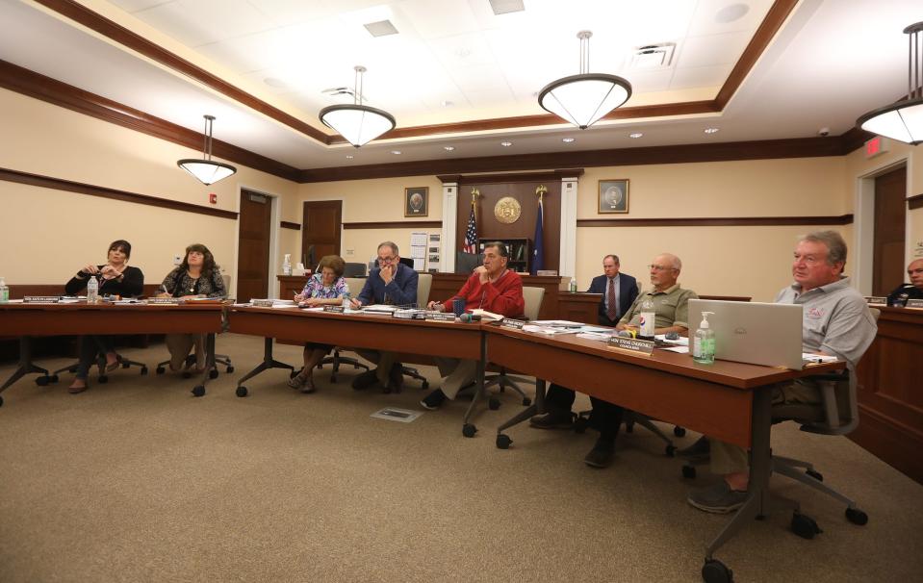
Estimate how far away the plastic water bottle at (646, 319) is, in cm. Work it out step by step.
Edges: (647, 295), (647, 339)
True size ~ 20.9 cm
Size in pixels = 339 - 295 = 44 px
Focal length ~ 420 px
Distance = focal length * true size / size in pixels = 420 * 20.9 / 44 = 199.5 cm
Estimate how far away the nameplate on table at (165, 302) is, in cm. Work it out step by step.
Edges: (147, 301), (184, 303)
True size ~ 30.1 cm
Size in pixels = sqrt((184 - 147)**2 + (303 - 301)**2) = 37 px
Distance = focal length * true size / size in pixels = 420 * 30.1 / 37 = 341.7 cm
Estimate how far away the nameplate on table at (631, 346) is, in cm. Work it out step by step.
Edges: (608, 339), (654, 349)
True size ~ 20.4 cm
Size in pixels = sqrt((654 - 608)**2 + (349 - 339)**2) = 47 px
Distance = focal length * true size / size in pixels = 420 * 20.4 / 47 = 182.3 cm
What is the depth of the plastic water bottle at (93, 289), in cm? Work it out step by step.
Edges: (93, 275), (93, 303)
True size ~ 22.1 cm
Size in pixels = 303 - 275 = 28 px
Distance = focal length * true size / size in pixels = 420 * 22.1 / 28 = 331.5 cm
